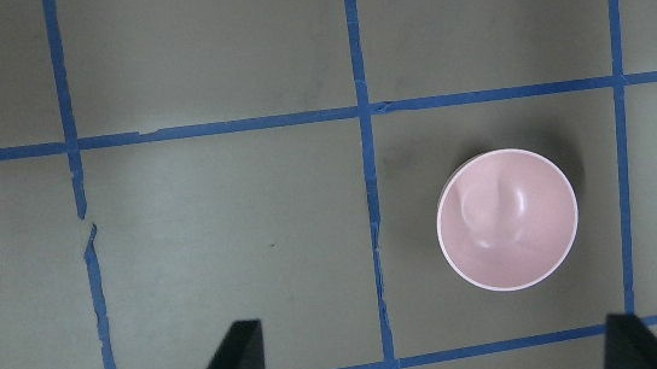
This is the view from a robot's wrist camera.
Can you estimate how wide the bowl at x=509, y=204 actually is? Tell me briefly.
About 11.6 cm.
